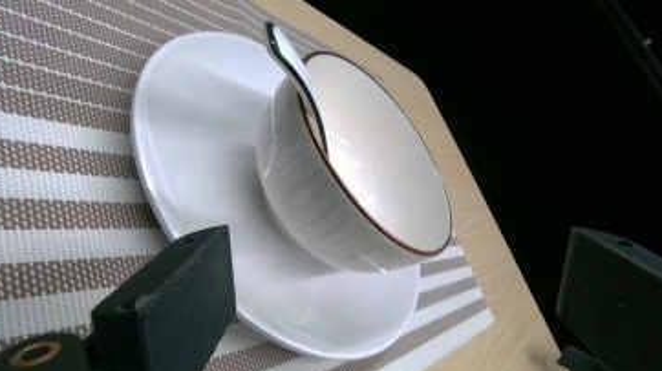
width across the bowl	9.9 cm
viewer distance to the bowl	15.2 cm
